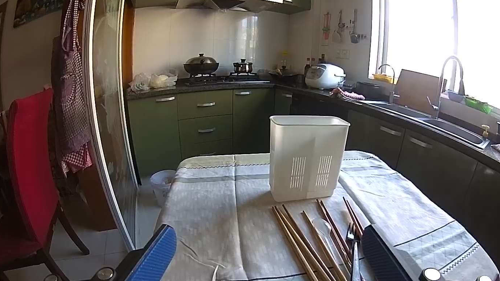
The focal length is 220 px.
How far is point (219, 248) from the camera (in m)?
0.32
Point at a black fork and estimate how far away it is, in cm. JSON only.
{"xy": [354, 255], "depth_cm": 30.6}
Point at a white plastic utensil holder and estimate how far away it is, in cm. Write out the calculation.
Pixel: (308, 160)
Endpoints: (308, 199), (309, 115)
Apparent span = √((309 - 308)² + (199 - 115)²) = 84 px
Actual span ≈ 16.9 cm
Depth = focal length · actual span / apparent span = 220 · 16.9 / 84 = 44.3 cm
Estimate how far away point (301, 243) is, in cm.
33.0
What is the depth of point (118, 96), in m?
1.22
